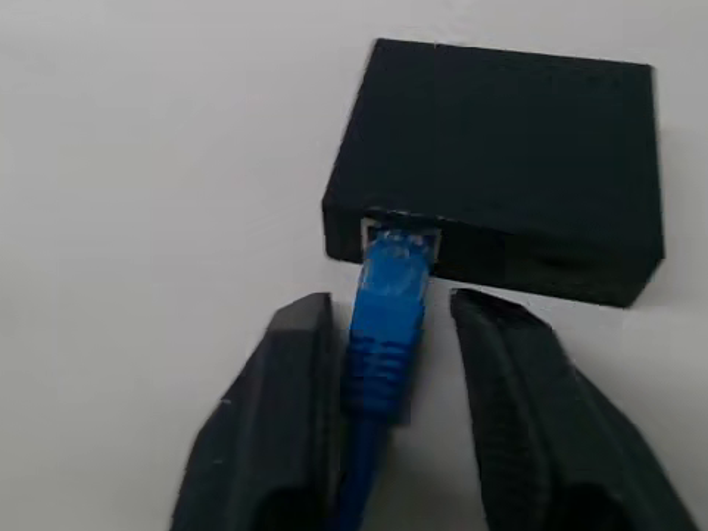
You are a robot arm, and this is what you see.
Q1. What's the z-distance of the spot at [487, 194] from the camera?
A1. approximately 103 millimetres

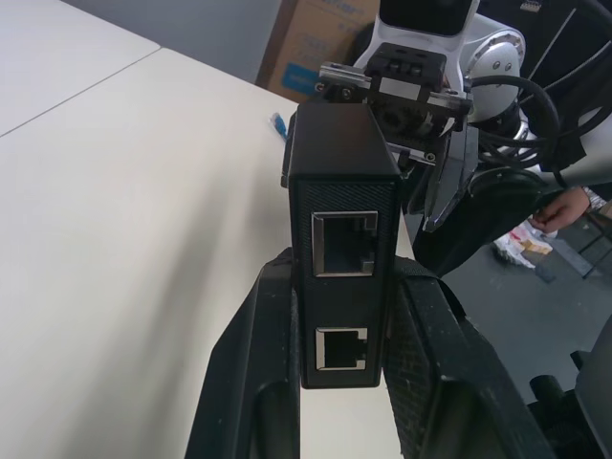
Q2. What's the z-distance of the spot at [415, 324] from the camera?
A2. approximately 66 millimetres

